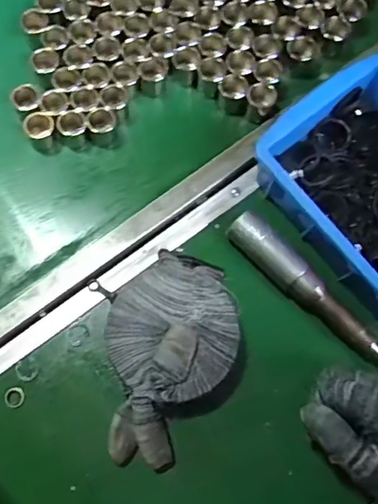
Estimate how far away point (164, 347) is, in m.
0.372
